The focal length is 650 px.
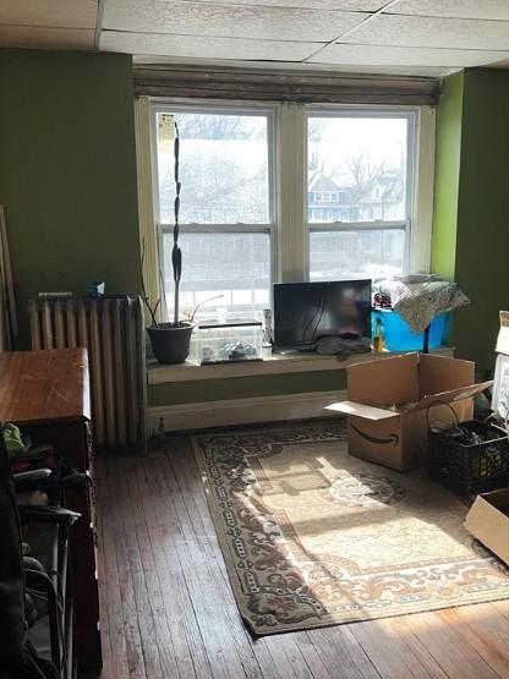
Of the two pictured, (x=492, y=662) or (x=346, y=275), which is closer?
(x=492, y=662)

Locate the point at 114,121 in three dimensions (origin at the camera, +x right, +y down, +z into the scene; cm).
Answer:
(-79, -123, 372)

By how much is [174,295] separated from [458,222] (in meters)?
1.94

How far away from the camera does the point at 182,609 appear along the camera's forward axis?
233 cm

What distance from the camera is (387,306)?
4.32 m

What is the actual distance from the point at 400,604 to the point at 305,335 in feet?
7.34

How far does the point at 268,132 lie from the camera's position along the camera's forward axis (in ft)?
13.9

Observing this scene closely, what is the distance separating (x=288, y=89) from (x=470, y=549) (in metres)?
2.95

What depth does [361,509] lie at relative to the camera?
10.0 ft

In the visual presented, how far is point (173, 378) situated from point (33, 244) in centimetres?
112

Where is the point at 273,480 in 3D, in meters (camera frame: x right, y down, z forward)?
(0.10, 0.75, 3.43)

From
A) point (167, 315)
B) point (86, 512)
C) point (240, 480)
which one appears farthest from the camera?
point (167, 315)

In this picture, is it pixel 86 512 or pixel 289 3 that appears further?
pixel 289 3

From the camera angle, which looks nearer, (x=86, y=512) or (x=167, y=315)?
(x=86, y=512)

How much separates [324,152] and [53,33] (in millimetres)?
1839

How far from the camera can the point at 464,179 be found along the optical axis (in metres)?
4.23

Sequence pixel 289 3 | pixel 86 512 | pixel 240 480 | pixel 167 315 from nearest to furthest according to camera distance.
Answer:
pixel 86 512 → pixel 289 3 → pixel 240 480 → pixel 167 315

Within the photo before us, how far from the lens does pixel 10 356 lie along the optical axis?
2.59 metres

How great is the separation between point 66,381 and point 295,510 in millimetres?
1371

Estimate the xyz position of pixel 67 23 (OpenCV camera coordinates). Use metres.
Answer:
(-0.85, -1.44, 3.03)

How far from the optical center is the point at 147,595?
2425mm

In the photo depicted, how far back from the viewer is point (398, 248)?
4599 millimetres

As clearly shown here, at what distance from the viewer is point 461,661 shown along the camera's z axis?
6.63 feet
